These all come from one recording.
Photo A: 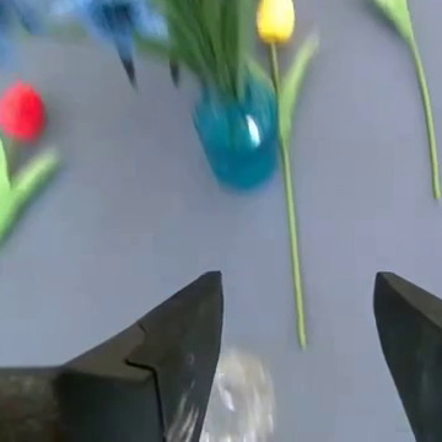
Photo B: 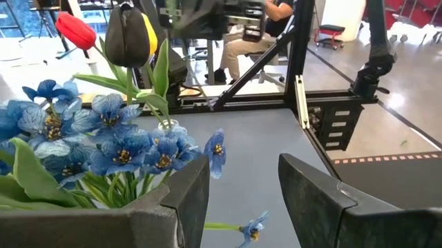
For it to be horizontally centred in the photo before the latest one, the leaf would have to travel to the left.
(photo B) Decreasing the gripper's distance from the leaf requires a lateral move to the left.
